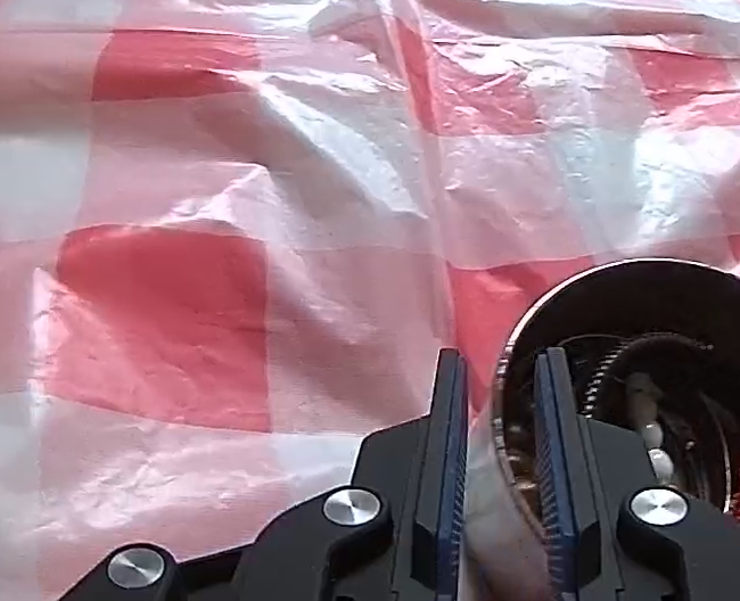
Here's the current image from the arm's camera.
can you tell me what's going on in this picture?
a black gripper with blue-lined jaws is at the edge of a round metal tin holding beads and other bits, on a shiny red and white checked plastic sheet.

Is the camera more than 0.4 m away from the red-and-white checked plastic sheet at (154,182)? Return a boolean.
False

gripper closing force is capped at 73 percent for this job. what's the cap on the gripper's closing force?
it's capped at 73 percent.

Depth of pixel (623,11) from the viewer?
Roughly 0.301 m

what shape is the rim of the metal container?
round, like a circle

